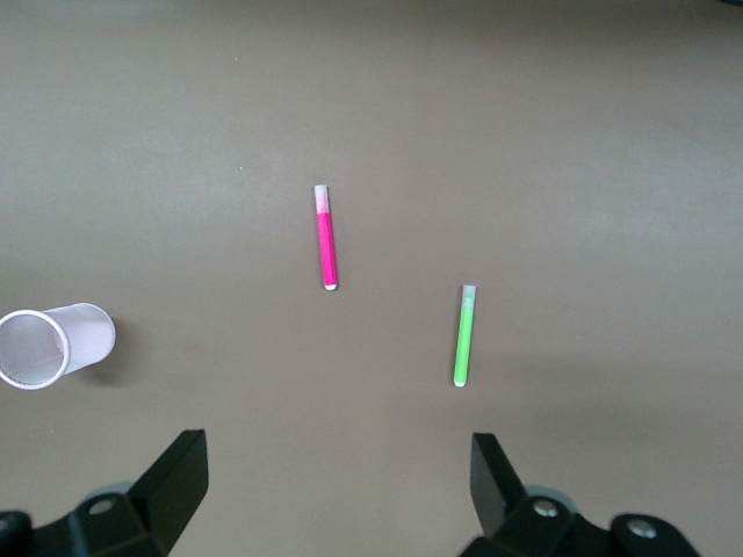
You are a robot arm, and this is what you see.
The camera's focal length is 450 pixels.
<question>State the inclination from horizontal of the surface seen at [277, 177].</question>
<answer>0°</answer>
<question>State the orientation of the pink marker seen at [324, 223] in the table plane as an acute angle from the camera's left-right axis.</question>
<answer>84°</answer>
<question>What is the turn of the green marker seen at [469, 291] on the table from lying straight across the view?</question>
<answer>86°</answer>
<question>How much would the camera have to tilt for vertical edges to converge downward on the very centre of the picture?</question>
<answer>5°</answer>
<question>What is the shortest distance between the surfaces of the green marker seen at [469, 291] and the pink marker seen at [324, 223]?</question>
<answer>15.9 cm</answer>
